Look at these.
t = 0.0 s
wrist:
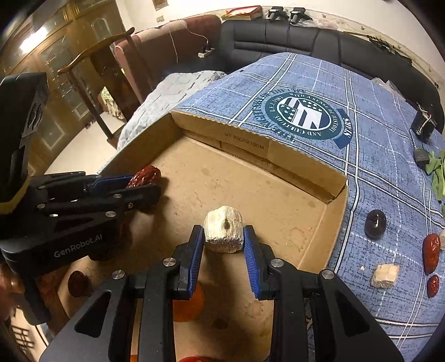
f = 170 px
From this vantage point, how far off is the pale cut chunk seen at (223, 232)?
0.103 metres, roughly.

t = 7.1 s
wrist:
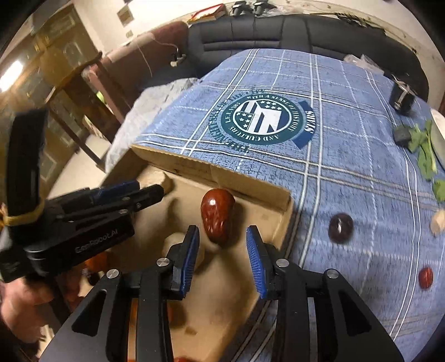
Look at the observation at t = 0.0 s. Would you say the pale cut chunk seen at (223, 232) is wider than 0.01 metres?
yes

